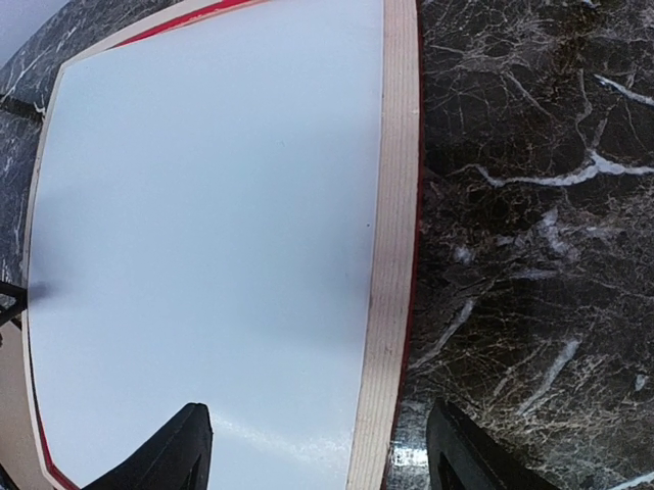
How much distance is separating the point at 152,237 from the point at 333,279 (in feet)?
0.370

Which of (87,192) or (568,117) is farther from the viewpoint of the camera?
(87,192)

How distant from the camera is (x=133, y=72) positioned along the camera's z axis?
21.4 centimetres

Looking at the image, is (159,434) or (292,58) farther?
(292,58)

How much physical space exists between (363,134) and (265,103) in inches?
2.29

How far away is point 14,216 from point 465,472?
1.531 ft

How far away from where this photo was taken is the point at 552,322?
0.126 metres

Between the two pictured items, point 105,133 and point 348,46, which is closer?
point 348,46

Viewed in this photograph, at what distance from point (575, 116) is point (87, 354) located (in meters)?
0.335

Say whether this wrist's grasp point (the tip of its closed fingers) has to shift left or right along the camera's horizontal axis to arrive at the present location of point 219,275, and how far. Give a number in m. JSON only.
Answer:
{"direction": "left", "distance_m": 0.051}

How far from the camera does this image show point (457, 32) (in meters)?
0.147

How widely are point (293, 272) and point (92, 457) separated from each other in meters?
0.248

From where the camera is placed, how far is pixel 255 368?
0.167 meters

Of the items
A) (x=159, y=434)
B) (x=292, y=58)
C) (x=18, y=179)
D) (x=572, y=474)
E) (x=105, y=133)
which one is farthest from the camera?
(x=18, y=179)

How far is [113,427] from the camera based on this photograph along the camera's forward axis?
20.2 centimetres

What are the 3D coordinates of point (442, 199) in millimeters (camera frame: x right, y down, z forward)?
(55, -20, 147)

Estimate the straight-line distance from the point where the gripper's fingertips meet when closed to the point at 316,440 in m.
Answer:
0.076

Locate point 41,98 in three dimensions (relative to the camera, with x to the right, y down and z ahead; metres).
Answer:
(-0.333, -0.178, 0.305)

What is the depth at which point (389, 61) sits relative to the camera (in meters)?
0.138

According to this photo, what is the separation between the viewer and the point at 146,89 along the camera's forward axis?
20.6 centimetres

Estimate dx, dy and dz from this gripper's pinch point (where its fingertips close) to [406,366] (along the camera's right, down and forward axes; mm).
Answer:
(39, 3, 54)

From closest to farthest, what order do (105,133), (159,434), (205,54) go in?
(159,434) → (205,54) → (105,133)

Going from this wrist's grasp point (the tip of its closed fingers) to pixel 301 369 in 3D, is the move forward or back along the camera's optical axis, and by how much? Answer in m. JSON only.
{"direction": "forward", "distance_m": 0.066}

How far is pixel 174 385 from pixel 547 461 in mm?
204

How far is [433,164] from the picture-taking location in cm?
14.9

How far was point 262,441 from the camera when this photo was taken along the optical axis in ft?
0.536

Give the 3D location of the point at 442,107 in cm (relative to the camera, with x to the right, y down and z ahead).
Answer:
(5.9, -6.5, 14.9)
